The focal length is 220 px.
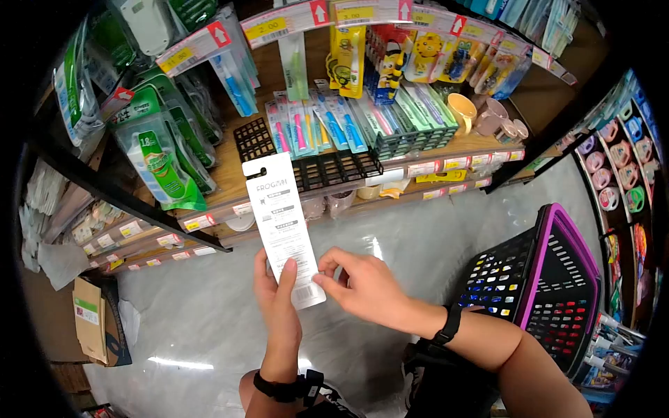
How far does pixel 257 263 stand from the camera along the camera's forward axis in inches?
11.12

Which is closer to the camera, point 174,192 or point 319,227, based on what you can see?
point 174,192

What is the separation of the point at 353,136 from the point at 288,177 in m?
0.274

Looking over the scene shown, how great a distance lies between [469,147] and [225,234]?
0.867m

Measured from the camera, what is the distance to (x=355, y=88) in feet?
1.218

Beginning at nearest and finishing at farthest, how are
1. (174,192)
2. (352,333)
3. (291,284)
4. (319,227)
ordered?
(291,284), (174,192), (352,333), (319,227)

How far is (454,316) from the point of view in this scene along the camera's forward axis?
0.251 m

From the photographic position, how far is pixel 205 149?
15.77 inches

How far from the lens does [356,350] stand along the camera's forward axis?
695mm

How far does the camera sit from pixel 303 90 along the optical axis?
38.0 centimetres

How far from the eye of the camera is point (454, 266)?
0.805 m

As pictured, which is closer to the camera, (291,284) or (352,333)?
(291,284)

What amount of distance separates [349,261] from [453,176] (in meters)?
0.693

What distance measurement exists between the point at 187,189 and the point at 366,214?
0.640 metres

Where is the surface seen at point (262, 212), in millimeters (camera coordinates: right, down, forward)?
(-105, -8, 269)

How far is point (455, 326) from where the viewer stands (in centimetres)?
24.1

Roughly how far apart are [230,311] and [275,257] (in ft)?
2.149

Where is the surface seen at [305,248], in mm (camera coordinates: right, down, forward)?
(-52, 42, 299)

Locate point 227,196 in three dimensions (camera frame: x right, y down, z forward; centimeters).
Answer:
(-26.4, -5.2, 44.5)

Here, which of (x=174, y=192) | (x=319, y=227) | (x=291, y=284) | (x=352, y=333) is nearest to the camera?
(x=291, y=284)

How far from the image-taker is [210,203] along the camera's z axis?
17.39 inches

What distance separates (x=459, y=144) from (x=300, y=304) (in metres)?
0.591
